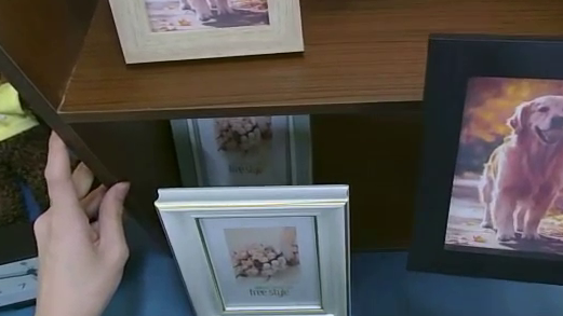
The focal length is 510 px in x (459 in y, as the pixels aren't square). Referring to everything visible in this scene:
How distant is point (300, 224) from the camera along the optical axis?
0.431m

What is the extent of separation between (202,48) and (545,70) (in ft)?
0.676

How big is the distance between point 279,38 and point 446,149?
0.135 metres

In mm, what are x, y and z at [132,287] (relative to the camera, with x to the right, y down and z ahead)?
(-160, 155, 578)

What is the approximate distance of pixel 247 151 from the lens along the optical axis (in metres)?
0.560

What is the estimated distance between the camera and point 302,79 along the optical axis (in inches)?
13.08

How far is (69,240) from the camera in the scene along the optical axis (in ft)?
1.255

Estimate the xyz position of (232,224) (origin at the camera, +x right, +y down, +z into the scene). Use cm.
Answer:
(-4.0, 6.1, 43.8)

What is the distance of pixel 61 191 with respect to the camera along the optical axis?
374 millimetres

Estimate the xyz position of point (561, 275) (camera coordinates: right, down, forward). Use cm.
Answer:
(16.4, 7.6, 29.3)

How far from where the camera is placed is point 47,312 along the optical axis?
383 mm

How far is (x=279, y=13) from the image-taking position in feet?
1.050

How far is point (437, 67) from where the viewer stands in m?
0.244

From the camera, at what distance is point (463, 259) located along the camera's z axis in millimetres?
301
